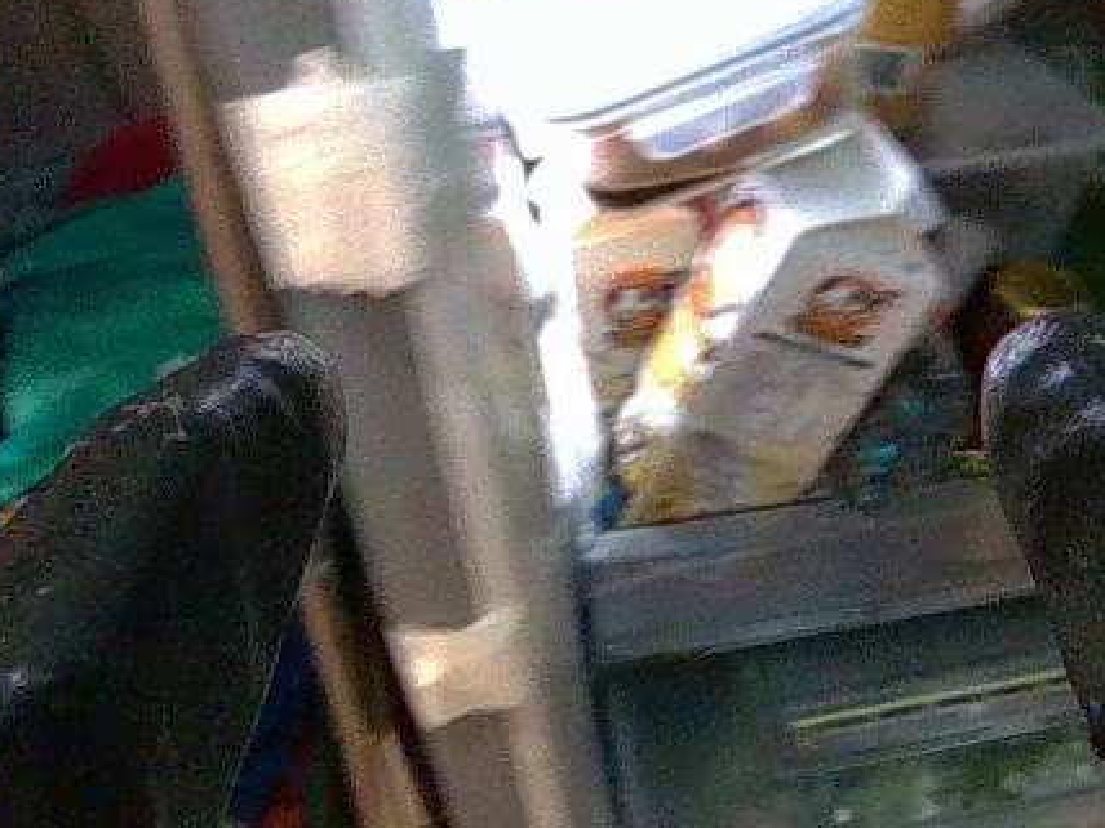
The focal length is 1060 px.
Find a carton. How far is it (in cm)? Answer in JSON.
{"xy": [811, 292], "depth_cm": 39.9}
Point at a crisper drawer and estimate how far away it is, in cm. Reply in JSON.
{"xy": [788, 772], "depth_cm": 49.1}
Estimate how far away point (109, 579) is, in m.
0.063
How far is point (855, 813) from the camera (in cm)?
47.6
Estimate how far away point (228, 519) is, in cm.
7.7
